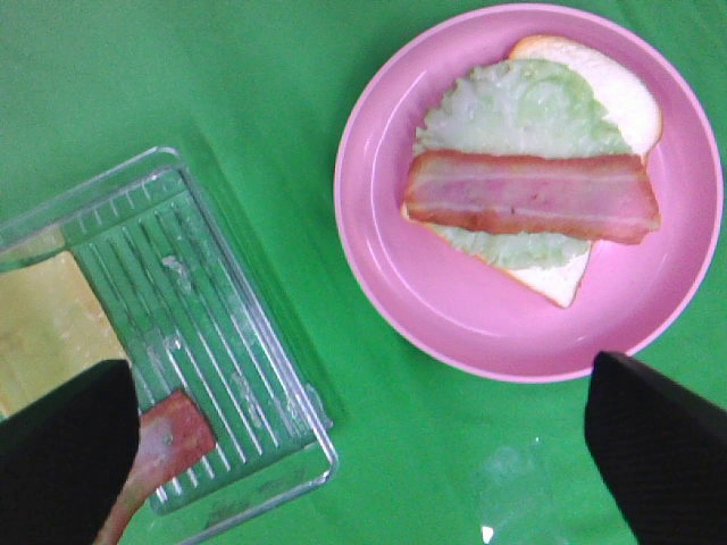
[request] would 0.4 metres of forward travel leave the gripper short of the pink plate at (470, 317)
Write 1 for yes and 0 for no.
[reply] 0
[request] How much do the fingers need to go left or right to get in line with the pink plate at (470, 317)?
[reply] 0.067 metres to the right
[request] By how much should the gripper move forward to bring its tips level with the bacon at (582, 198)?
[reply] 0.191 metres
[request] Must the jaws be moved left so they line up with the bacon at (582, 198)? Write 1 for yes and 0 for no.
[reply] 0
